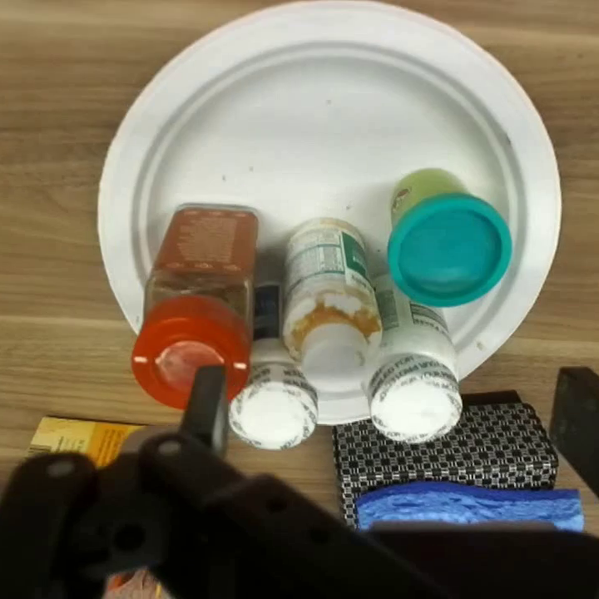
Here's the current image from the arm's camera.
The width of the teal lid is 4.9 cm.
Of the box and the red-capped spice jar, the one farther from the camera is the box.
Going straight from the amber shoulder at (329, 308) to the box at (452, 452) covers 13.5 cm.
The depth of the round white tray is 28.0 cm.
